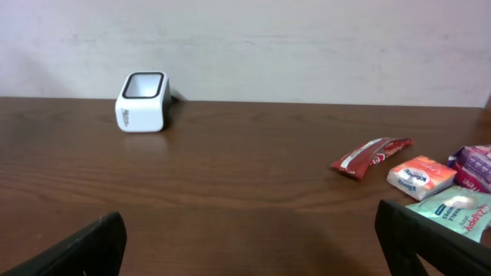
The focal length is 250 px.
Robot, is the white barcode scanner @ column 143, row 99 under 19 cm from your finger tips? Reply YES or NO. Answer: NO
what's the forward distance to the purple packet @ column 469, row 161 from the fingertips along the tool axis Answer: Something like 22.4 cm.
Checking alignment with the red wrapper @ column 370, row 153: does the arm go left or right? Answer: The answer is right.
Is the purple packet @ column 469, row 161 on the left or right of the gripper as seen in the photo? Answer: The purple packet @ column 469, row 161? right.
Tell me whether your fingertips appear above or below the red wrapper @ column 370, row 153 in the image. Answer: In the image, the fingertips are below the red wrapper @ column 370, row 153.
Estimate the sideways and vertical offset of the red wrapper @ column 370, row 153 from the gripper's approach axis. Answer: It's 19.5 cm right and 11.1 cm down in the gripper's frame.
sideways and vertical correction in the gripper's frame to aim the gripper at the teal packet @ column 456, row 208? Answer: Shift 23.6 cm right and 11.5 cm down.
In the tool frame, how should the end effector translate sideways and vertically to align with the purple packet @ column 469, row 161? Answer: Go 30.9 cm right and 9.9 cm down.
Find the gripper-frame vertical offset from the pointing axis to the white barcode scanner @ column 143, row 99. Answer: The gripper should go 5.6 cm down.
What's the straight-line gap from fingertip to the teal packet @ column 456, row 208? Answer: 30.1 cm, roughly.
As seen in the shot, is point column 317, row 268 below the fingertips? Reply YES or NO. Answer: YES.
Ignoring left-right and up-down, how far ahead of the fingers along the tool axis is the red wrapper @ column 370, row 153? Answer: That'd be 26.6 cm.
